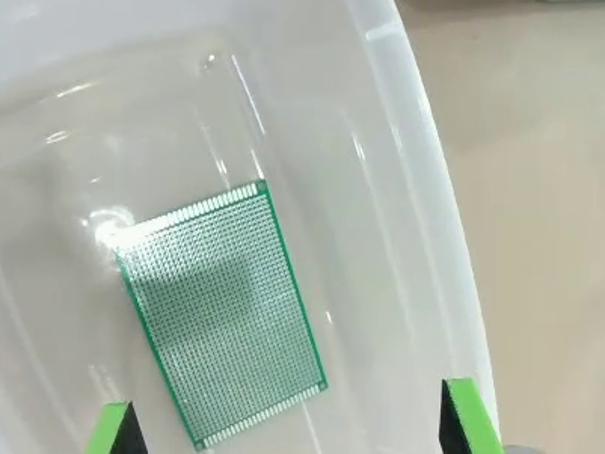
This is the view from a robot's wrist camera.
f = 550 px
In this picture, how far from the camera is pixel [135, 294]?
0.249 metres.
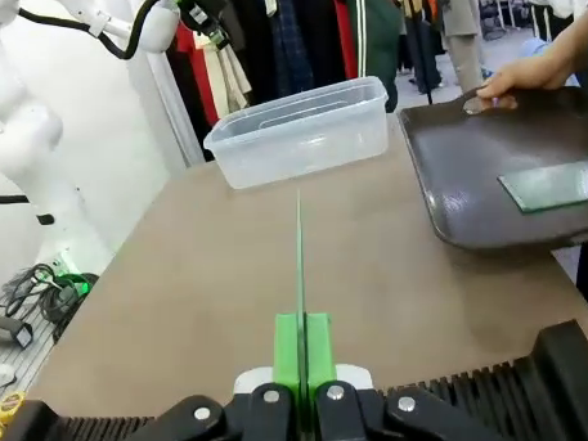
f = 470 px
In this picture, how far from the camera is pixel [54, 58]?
1.799 metres.
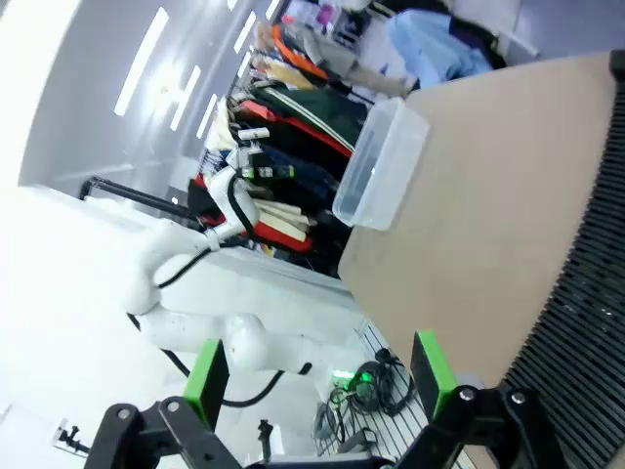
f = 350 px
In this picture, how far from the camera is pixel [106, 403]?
2.046 metres.
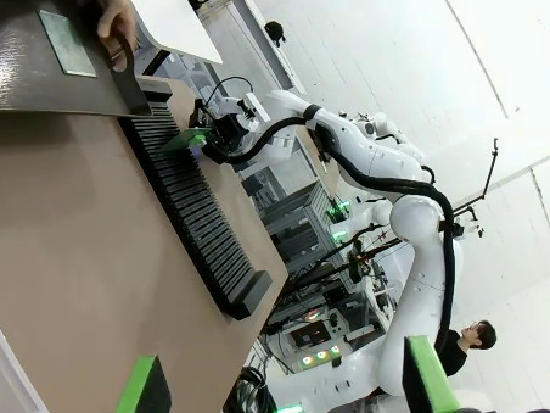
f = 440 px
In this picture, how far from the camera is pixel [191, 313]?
0.680 metres.
